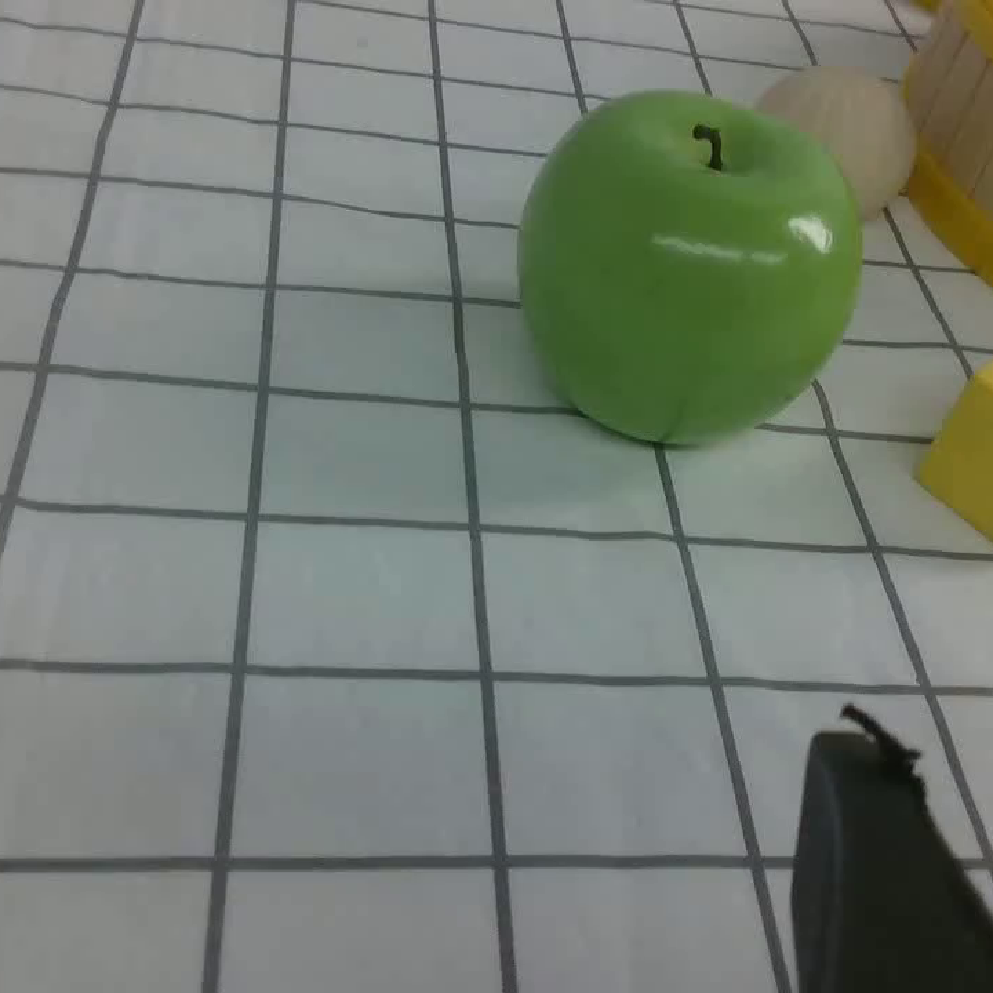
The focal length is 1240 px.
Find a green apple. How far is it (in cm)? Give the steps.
Position in the image: (693, 225)
Endpoints: (629, 435), (739, 107)
Size in pixels = √((739 - 629)² + (435 - 107)²) = 346 px
Real size ≈ 7.7 cm
Depth = focal length × real size / size in pixels = 1240 × 7.7 / 346 = 27.6 cm
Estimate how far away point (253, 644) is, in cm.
24.0
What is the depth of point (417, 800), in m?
0.225
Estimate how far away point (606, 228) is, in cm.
26.1
